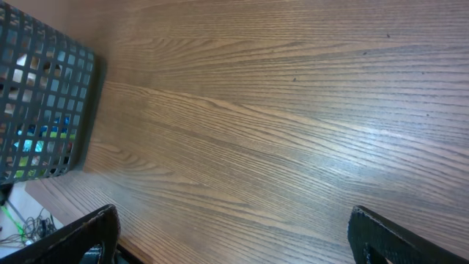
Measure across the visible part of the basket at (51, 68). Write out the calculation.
Real size ~ 35.8 cm
Opposite edges: (52, 28), (52, 176)
Apparent size = 176 - 28 = 148 px
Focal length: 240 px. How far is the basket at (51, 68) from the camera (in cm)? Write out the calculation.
Distance from the camera = focal length * real size / apparent size = 240 * 35.8 / 148 = 58.1 cm
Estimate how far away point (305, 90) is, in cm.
37.9
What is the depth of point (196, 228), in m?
0.448
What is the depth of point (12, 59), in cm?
47.9
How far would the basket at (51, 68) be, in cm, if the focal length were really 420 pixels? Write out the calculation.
Distance from the camera = focal length * real size / apparent size = 420 * 35.8 / 148 = 101.6 cm
